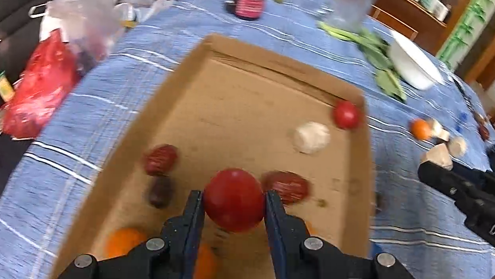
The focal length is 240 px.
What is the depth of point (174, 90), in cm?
23.6
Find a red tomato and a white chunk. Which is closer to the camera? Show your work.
Red tomato: at (232, 198), depth: about 10.5 cm
White chunk: at (311, 137), depth: about 22.3 cm
Compare the depths: 10.5 < 22.3
Answer: red tomato
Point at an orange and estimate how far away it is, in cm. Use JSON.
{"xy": [124, 239], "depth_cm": 14.0}
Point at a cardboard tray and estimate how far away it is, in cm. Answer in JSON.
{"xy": [232, 104], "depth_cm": 26.0}
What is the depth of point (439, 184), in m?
0.134
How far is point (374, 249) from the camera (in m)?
0.190
